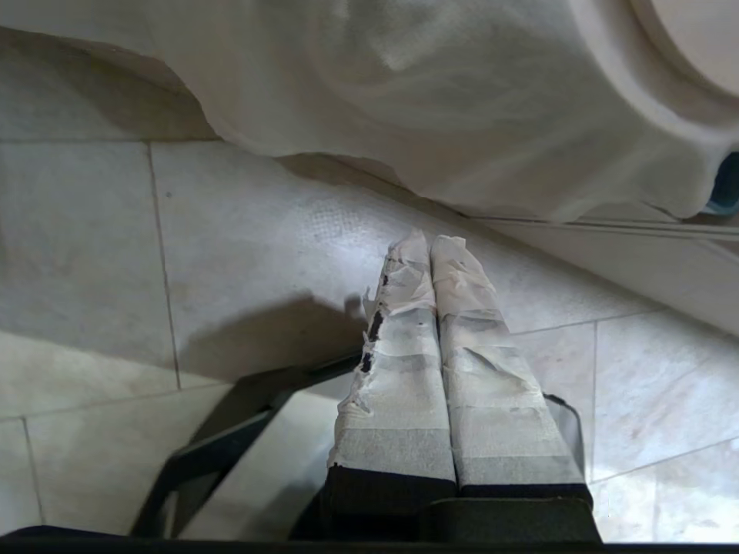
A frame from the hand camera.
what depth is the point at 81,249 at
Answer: 63.9 cm
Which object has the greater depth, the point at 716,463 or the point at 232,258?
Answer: the point at 716,463
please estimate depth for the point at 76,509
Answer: 68.1 cm
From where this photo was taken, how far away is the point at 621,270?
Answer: 72.0 cm
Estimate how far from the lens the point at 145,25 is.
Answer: 26.6 cm
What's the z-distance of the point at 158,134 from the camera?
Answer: 65.0 cm
